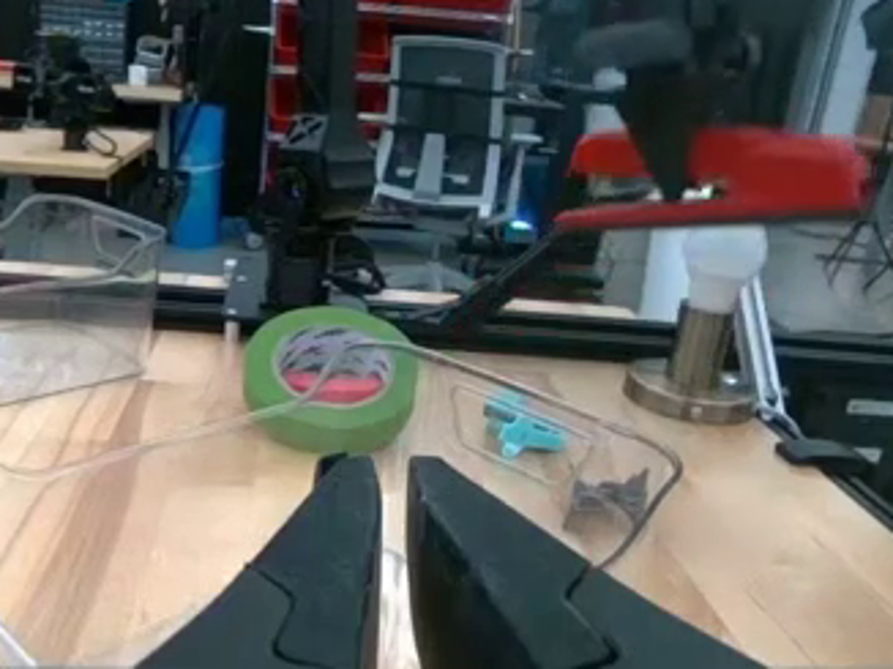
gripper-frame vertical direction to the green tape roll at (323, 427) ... down
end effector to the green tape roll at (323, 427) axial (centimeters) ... 40
